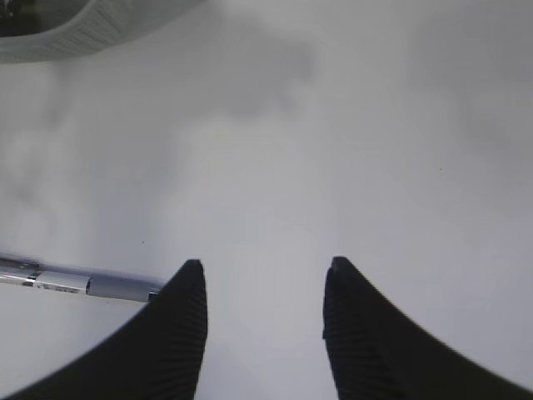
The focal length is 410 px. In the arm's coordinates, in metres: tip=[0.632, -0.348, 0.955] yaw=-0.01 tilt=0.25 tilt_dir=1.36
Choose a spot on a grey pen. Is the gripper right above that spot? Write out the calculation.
Grey pen: pixel (21, 272)
Going straight down, the gripper lands at: (247, 177)
Gap right in the image ≈ -0.146 m
Gap up in the image ≈ -0.059 m
Image right, in the arm's axes = (cos(yaw), sin(yaw)) = (cos(-0.01), sin(-0.01)) = (1.000, -0.010)
Image up, in the arm's axes = (-sin(yaw), cos(yaw)) = (0.010, 1.000)
Move = gap right · image right + gap up · image up = -0.146 · (1.000, -0.010) + (-0.059) · (0.010, 1.000) = (-0.147, -0.058) m
Target = tip + move = (0.632, -0.348) + (-0.147, -0.058) = (0.485, -0.406) m
Length of the move = √((-0.147)² + (-0.058)²) = 0.158 m
Lined up (within 0.02 m)? 0.158 ≥ 0.02, so no
